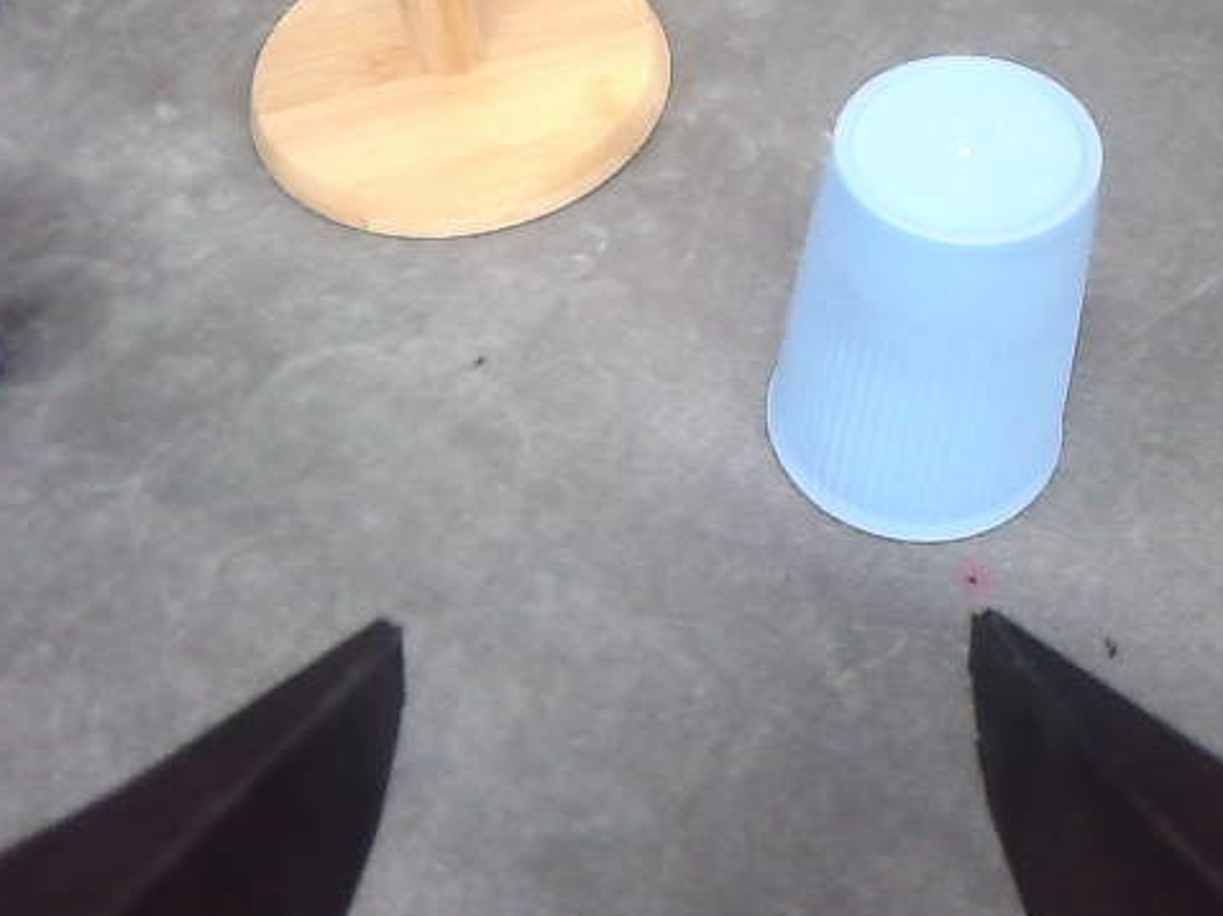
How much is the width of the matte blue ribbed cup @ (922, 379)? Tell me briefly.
The matte blue ribbed cup @ (922, 379): about 2.6 inches.
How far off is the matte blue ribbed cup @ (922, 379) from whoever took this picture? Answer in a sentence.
The matte blue ribbed cup @ (922, 379) sits about 10.5 inches away.
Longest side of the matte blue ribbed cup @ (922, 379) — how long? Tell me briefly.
Maybe 4.9 inches.
